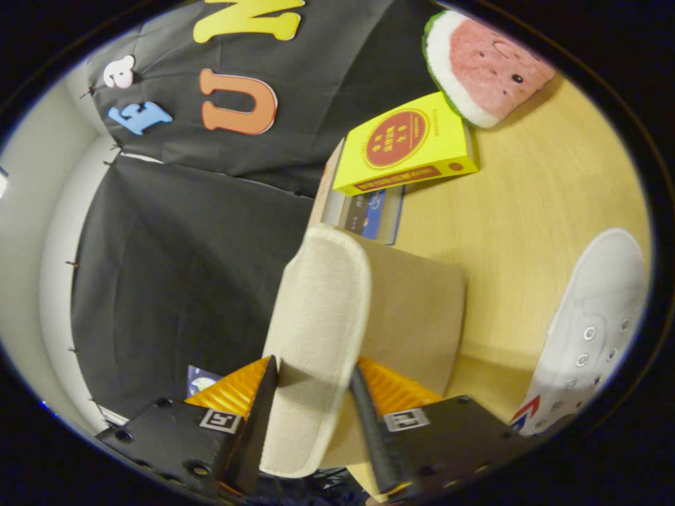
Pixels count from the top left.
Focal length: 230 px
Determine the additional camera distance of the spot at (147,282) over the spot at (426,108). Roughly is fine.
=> 0.54 m
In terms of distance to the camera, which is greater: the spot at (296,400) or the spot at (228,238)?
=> the spot at (228,238)
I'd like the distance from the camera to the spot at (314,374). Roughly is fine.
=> 0.11 m
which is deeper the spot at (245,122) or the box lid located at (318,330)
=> the spot at (245,122)
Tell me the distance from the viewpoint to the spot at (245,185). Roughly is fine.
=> 0.92 m
